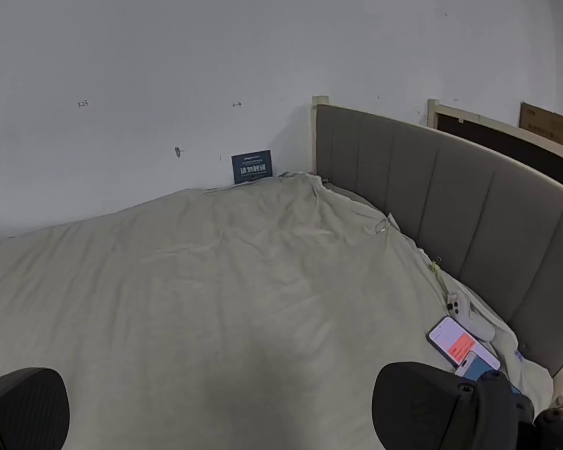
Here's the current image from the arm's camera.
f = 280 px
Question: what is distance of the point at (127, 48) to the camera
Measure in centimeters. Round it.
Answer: 78 centimeters

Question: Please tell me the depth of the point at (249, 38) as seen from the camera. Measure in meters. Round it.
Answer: 0.95 meters

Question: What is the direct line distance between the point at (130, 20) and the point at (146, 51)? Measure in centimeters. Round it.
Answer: 15 centimeters

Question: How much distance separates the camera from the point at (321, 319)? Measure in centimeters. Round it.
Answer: 52 centimeters

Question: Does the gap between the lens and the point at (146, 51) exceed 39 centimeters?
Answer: yes

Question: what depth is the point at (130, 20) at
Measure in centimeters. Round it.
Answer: 73 centimeters

